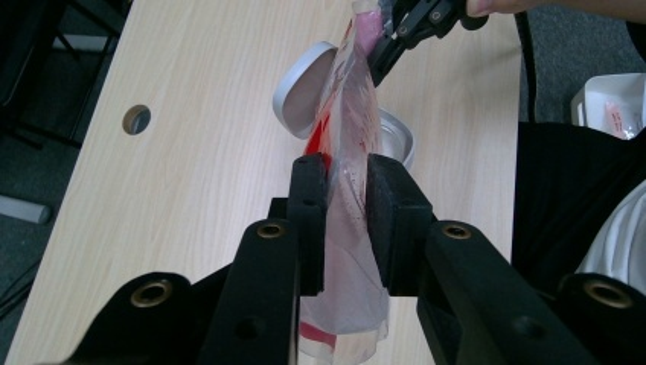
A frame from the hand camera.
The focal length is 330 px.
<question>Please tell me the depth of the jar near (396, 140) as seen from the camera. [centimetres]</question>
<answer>About 31.1 centimetres</answer>
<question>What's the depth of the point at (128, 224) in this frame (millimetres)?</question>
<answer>About 450 millimetres</answer>
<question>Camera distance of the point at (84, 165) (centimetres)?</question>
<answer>About 49.3 centimetres</answer>
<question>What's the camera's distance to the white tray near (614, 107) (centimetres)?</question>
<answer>About 87.9 centimetres</answer>
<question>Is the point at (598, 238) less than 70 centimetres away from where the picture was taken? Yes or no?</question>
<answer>Yes</answer>
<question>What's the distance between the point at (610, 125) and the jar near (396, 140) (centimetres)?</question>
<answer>About 89.8 centimetres</answer>
